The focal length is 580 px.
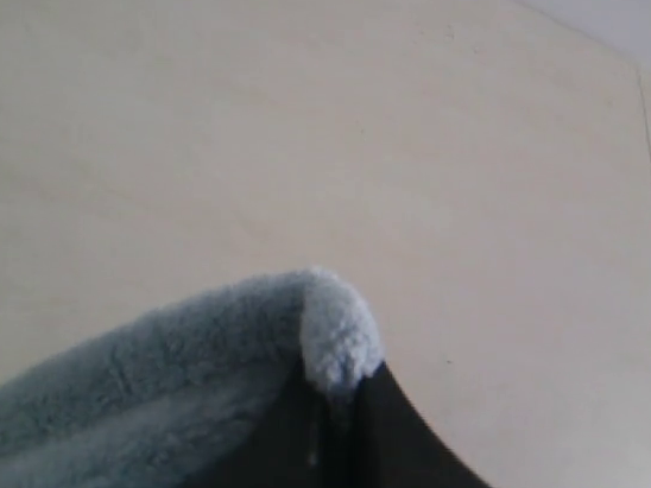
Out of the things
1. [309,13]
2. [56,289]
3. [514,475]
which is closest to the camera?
[56,289]

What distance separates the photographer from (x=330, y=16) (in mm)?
359

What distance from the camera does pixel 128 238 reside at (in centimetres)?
26.2

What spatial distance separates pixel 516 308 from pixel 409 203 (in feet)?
0.29

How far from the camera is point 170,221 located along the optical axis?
0.27 metres

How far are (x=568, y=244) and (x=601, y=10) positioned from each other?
0.19 metres

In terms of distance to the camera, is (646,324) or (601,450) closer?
(601,450)

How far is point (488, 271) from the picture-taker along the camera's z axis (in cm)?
34.5

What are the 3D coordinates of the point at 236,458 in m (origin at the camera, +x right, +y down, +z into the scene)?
(-0.011, 0.028, 0.078)

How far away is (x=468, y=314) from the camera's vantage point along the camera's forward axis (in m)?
0.33

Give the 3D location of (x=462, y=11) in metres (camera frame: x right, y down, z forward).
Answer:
(0.098, -0.166, 0.415)

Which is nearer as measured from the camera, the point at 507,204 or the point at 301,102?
the point at 301,102

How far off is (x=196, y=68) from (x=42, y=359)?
16.0cm

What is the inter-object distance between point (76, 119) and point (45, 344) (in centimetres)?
10.2

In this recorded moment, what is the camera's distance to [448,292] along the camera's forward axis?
327mm

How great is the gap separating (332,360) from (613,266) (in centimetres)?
34.4

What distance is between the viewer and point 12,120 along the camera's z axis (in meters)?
0.26

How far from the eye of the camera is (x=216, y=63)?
0.31 meters

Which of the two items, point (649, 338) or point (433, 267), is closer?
point (433, 267)

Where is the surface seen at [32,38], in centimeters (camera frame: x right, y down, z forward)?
(-13.4, -9.4, 27.4)

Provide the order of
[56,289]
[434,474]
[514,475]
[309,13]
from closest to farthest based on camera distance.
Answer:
[434,474], [56,289], [514,475], [309,13]

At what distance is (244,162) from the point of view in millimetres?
299

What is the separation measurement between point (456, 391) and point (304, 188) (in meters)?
0.13
